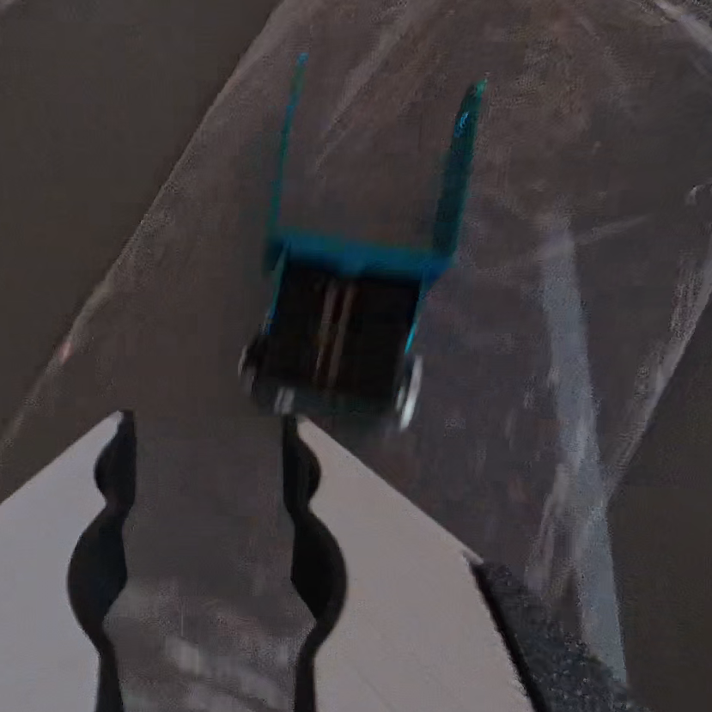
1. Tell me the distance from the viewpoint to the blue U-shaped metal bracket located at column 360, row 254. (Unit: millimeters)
215mm
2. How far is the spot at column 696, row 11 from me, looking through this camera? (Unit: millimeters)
297mm
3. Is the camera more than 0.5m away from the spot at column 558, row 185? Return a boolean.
false
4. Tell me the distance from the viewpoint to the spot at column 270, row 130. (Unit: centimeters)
25.3cm
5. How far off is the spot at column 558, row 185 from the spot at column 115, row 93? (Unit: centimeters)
15.3cm
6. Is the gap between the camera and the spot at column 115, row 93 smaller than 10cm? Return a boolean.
false
